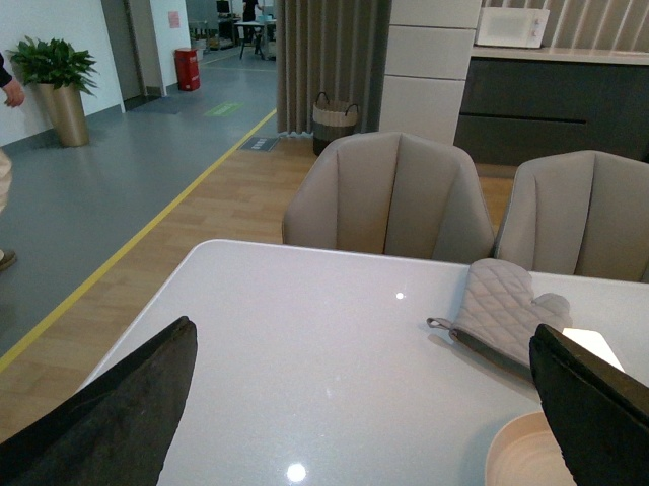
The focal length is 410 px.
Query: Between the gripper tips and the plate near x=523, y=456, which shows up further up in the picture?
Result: the gripper tips
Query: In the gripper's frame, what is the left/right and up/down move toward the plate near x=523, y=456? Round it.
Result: 8 in right, 13 in down
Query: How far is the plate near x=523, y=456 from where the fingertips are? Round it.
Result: 17 in
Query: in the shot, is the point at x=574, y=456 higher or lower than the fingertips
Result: lower
